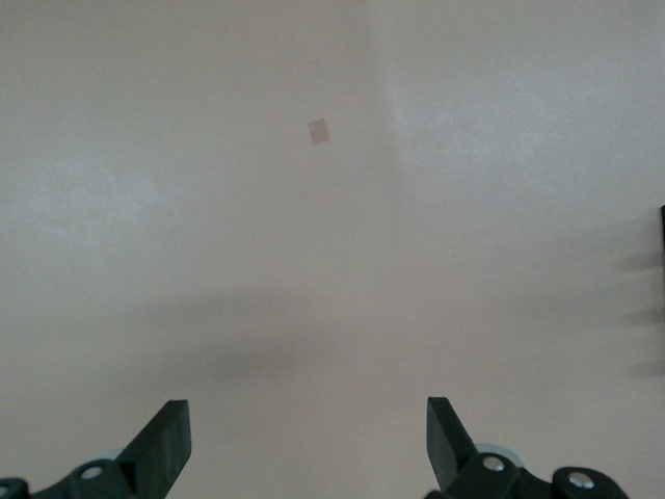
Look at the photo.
**From this vantage point, how far off is pixel (311, 273)?**
about 22.1 in

**Distance of pixel (427, 221) from the lens?**
about 21.5 in

**please estimate depth for pixel (340, 64)**
about 20.7 in

**Compute the depth of pixel (355, 398) in camera coordinates.**
about 22.8 in

**Tell me how far into the scene pixel (221, 483) sits, measured from the camera.**
about 23.8 in

**Say the depth of pixel (563, 24).**
about 20.1 in

